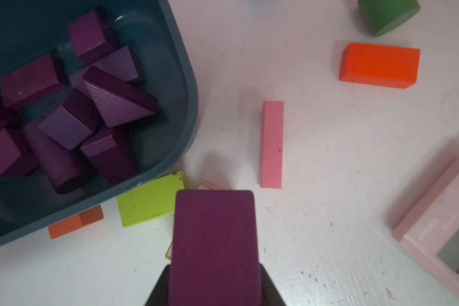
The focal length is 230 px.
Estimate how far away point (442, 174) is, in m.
0.176
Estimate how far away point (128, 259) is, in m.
0.210
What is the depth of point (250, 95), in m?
0.202
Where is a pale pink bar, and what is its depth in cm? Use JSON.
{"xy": [274, 107], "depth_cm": 16.9}
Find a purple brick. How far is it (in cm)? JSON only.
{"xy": [38, 78], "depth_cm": 21.5}
